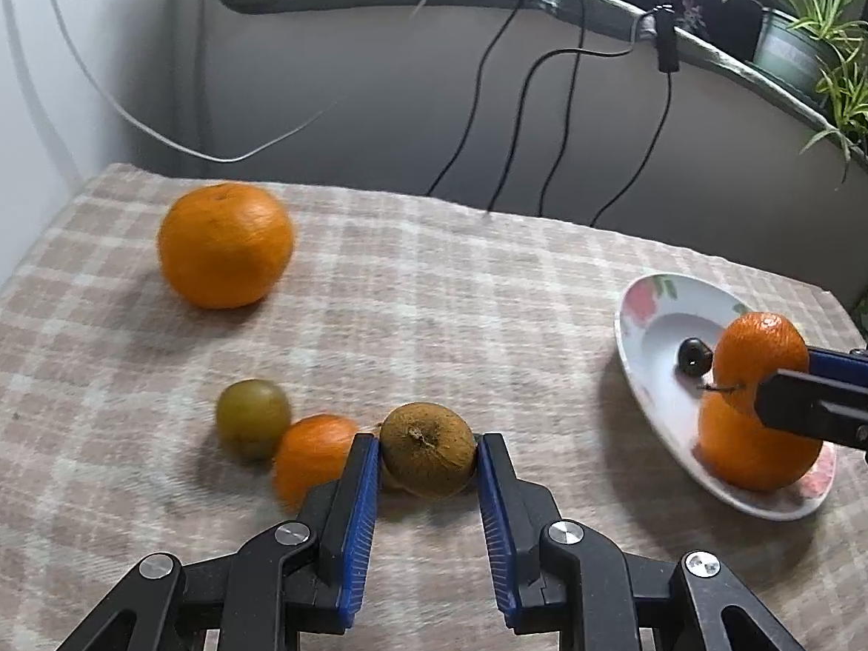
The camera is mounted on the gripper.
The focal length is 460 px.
For the small brown fruit at (427, 444), the width is 0.024 m.
Weighing the small brown fruit at (427, 444) against the green fruit at (254, 414) for camera distance, the nearer is the small brown fruit.
